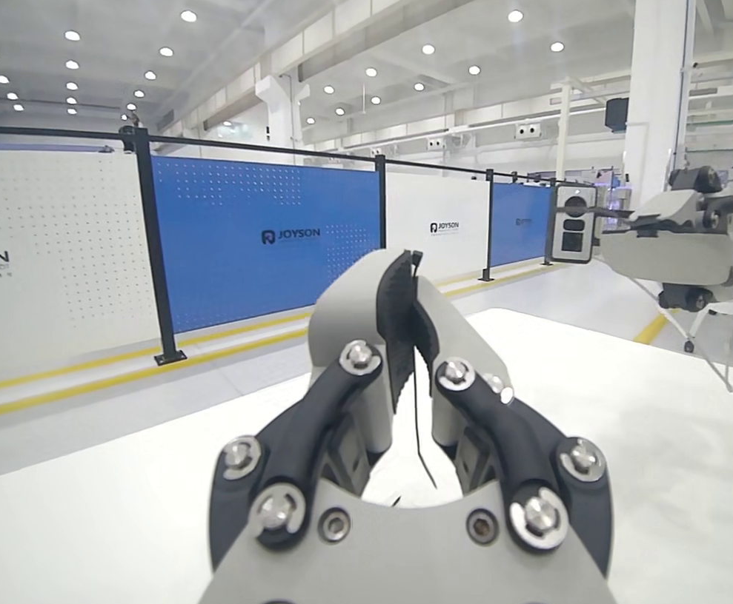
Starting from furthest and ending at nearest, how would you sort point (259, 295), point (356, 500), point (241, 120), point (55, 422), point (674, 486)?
1. point (241, 120)
2. point (259, 295)
3. point (55, 422)
4. point (674, 486)
5. point (356, 500)

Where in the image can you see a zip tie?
[419, 436]

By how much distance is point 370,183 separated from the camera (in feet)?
8.14

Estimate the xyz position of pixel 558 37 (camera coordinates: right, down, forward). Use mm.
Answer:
(2855, -3994, 4677)

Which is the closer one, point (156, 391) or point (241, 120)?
point (156, 391)

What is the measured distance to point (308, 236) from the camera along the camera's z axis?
2.32 metres

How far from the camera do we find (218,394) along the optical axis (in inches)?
65.60

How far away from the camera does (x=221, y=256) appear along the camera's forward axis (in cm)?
202.8

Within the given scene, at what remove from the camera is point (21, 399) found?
1.54m

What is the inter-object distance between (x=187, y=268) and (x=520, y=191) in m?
3.00

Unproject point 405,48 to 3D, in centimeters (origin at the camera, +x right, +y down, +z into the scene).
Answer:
(62.7, -424.8, 555.0)

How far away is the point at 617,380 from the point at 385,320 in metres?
0.52

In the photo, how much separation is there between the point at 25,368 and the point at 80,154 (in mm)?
960

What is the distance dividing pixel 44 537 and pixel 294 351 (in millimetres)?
1838

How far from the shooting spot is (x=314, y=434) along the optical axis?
0.250 feet

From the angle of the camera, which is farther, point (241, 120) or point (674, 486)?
point (241, 120)

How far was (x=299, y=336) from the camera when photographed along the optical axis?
7.693ft

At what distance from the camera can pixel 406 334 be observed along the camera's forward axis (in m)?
0.12
